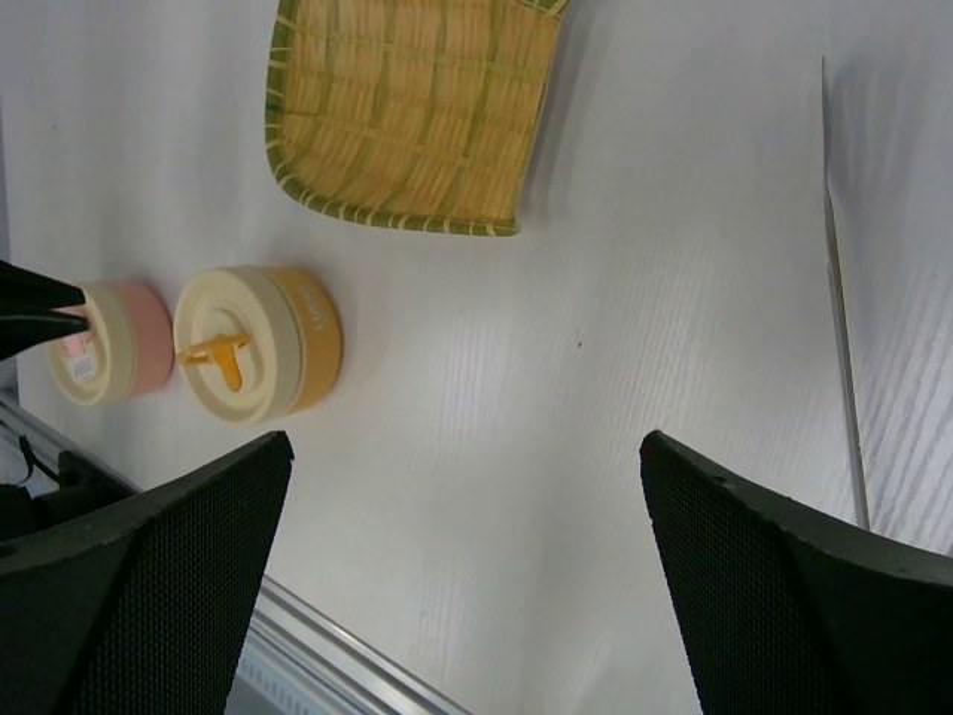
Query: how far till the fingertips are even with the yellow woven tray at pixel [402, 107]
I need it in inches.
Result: 11.2 inches.
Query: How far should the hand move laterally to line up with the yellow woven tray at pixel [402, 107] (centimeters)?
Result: 4.2 centimeters left.
